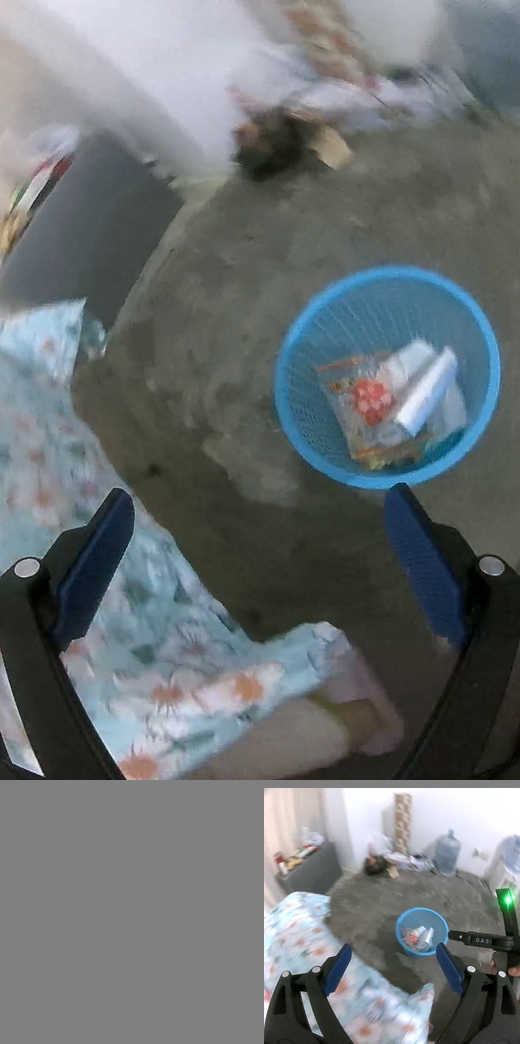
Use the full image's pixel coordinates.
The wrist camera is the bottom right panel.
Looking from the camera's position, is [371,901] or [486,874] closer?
[371,901]

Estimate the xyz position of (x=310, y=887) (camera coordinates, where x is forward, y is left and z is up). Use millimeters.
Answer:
(817, 680, 230)

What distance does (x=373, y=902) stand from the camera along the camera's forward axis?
92.8cm

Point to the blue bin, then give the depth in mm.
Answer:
(440, 924), 570 mm

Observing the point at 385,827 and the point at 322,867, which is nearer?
the point at 322,867

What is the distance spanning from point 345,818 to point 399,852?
27.39 inches

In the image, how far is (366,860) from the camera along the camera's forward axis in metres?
1.13

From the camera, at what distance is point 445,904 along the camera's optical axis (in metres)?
0.90

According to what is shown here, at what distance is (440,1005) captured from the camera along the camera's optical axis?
0.49m

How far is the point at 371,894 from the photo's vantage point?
0.98 m

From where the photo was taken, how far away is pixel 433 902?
0.91 m

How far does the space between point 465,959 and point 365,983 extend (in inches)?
27.76

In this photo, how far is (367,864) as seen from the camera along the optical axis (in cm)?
107.7

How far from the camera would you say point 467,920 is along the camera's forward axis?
798mm

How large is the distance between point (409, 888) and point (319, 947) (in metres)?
0.90

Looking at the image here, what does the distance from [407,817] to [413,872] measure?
1.929 ft

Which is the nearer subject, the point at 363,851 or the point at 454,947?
the point at 454,947

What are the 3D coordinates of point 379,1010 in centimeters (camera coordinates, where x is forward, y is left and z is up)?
(15.4, 2.1, -15.7)
